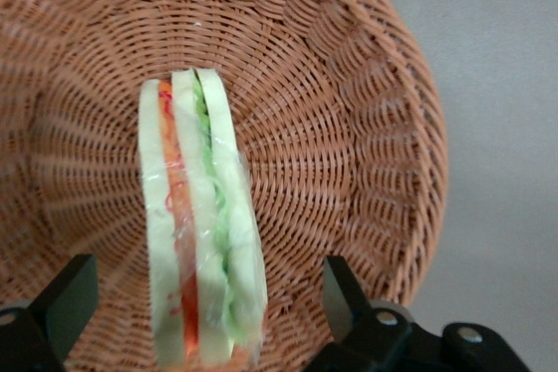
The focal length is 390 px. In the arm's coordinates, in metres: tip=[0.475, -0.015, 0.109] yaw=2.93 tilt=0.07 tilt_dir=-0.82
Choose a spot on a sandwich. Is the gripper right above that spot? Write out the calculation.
Sandwich: pixel (209, 294)
Spot straight below the gripper: (218, 244)
Offset right in the image ≈ -0.003 m
Offset up in the image ≈ -0.022 m
Image right, in the arm's axes = (cos(yaw), sin(yaw)) = (cos(2.93), sin(2.93)) = (-0.978, 0.210)
Image up, in the arm's axes = (-sin(yaw), cos(yaw)) = (-0.210, -0.978)
Move = offset right × image right + offset up × image up = -0.003 × (-0.978, 0.210) + (-0.022) × (-0.210, -0.978) = (0.008, 0.021) m
Goal = tip + move = (0.475, -0.015) + (0.008, 0.021) = (0.483, 0.006) m
Length of the move = √(0.008² + 0.021²) = 0.022 m
Lined up (within 0.02 m)? 0.022 ≥ 0.02, so no
